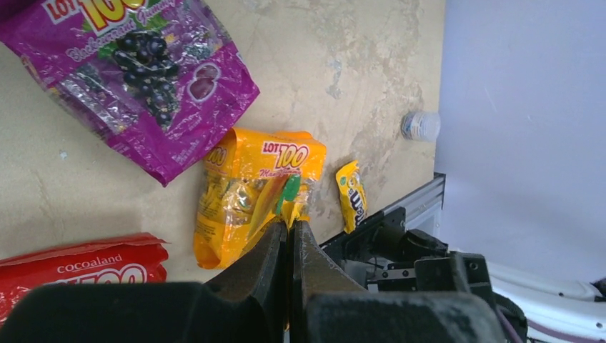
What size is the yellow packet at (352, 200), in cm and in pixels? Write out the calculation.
Physical size ≈ 11.3 cm
Edge pixels: (347, 164), (357, 227)
Size in pixels = √((357 − 347)² + (227 − 164)²) = 64 px
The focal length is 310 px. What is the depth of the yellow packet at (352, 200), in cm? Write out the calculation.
Distance = focal length × physical size / size in pixels = 310 × 11.3 / 64 = 54.7 cm
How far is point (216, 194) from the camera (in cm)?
31.8
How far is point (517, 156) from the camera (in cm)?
64.8
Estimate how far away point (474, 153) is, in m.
0.714
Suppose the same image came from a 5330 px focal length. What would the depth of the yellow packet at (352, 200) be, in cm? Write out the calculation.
Distance = focal length × physical size / size in pixels = 5330 × 11.3 / 64 = 941.1 cm
